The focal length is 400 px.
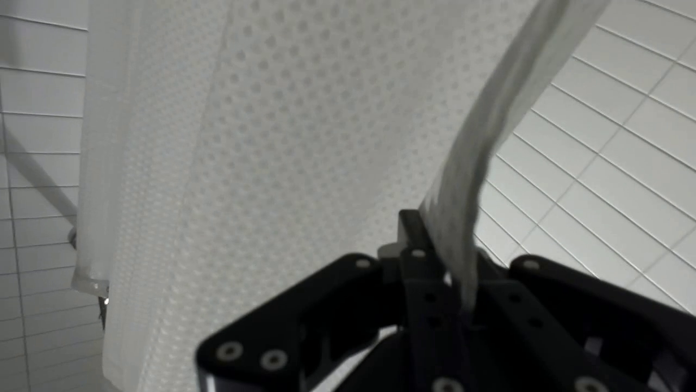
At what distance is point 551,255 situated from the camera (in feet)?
3.184

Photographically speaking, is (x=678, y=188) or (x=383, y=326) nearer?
(x=383, y=326)

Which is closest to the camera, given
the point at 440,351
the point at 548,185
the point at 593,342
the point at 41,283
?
the point at 440,351

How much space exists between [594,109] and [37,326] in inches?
50.23

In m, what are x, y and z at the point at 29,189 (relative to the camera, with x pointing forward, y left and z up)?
(0.643, 0.515, 0.012)

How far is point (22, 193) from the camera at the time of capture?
64.1cm

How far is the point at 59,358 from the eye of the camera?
3.046 ft

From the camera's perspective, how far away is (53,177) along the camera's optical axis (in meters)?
0.649

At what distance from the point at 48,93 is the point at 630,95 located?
104.0 cm

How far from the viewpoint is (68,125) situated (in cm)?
61.0

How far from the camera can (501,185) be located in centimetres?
105.8

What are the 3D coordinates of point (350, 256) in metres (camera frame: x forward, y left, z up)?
(0.123, -0.001, -0.018)

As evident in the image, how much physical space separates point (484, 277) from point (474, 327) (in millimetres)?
21

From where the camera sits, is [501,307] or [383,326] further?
[383,326]

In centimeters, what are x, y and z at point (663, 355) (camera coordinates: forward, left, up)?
(9.2, -7.3, -3.7)

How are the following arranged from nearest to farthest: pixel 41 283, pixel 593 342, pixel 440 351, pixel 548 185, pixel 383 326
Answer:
pixel 440 351, pixel 593 342, pixel 383 326, pixel 41 283, pixel 548 185

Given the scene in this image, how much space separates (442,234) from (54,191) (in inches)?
29.21

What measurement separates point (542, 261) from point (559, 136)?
933mm

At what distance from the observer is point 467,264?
121mm

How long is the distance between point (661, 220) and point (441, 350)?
3.121ft

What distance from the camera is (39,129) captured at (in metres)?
0.593

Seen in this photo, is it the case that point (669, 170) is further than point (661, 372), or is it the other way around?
point (669, 170)

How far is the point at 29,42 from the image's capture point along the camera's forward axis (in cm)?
52.0
